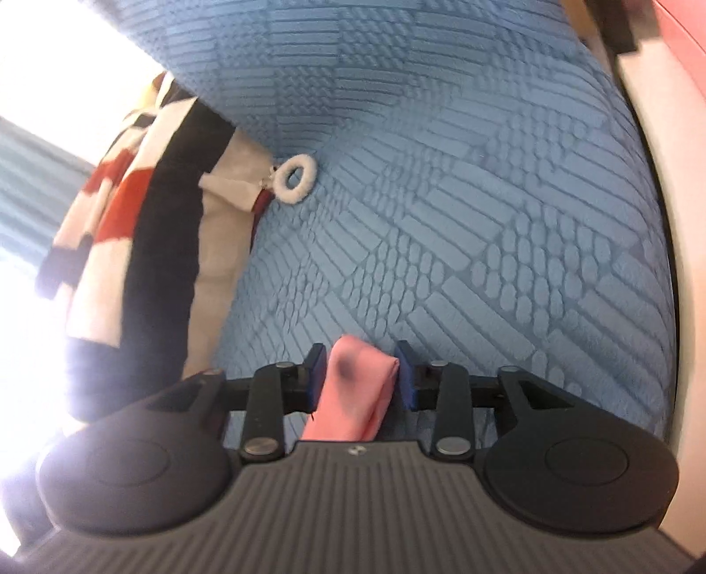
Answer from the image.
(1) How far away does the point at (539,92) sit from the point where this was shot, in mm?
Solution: 157 millimeters
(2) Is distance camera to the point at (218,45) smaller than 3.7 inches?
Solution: no
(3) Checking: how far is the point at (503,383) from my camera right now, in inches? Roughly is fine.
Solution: 3 inches
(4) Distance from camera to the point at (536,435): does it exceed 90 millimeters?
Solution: no
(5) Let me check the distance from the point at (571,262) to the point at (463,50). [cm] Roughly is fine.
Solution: 17 centimeters
